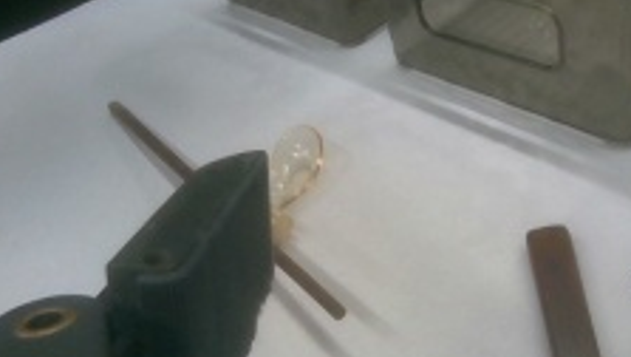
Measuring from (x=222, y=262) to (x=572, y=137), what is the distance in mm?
229

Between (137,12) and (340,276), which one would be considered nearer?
(340,276)

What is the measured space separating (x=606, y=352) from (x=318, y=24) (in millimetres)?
271

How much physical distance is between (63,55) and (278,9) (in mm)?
177

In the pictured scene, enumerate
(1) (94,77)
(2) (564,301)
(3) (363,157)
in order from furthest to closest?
(1) (94,77) > (3) (363,157) > (2) (564,301)

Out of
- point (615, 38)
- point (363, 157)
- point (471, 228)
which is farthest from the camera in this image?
point (363, 157)

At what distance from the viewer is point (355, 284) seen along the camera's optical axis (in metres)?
0.245

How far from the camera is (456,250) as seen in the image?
9.51 inches

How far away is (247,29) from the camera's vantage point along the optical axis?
1.433 feet

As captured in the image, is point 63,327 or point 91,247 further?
point 91,247

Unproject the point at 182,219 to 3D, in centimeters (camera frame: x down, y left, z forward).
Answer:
(0.5, 1.6, 7.9)

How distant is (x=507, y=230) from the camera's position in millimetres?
240

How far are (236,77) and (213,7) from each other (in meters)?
0.116

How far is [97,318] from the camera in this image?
0.070 m

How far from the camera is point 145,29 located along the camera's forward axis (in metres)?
0.485

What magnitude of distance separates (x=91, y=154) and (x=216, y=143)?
7.9 cm

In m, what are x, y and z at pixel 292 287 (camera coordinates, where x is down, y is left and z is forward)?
(0.044, 0.008, 0.254)

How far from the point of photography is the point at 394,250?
25.1 centimetres

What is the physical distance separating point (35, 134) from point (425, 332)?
296mm

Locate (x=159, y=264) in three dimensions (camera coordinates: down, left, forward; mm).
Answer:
(9, 16, 70)

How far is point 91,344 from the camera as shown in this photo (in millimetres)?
66

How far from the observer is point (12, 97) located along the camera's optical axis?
456 millimetres

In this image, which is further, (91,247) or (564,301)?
(91,247)
